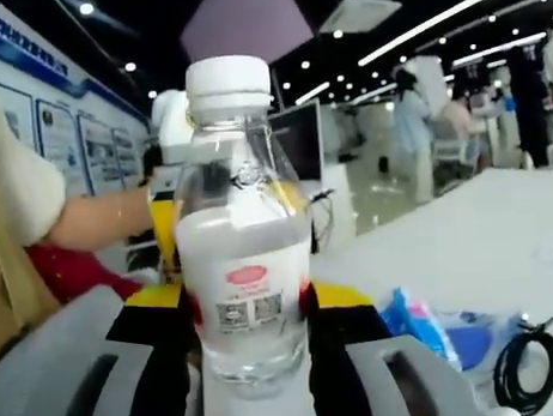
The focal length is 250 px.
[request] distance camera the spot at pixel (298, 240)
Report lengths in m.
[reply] ~0.094 meters.
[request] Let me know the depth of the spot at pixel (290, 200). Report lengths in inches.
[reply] ~3.7 inches.
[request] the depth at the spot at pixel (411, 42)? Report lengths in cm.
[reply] ~339.8 centimeters.
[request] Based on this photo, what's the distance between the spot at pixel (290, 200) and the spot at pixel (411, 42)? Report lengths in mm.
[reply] ~5034 millimeters.
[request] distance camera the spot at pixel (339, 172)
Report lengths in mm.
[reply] ~2044 millimeters.
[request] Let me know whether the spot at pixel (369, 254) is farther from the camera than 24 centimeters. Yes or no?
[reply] Yes.
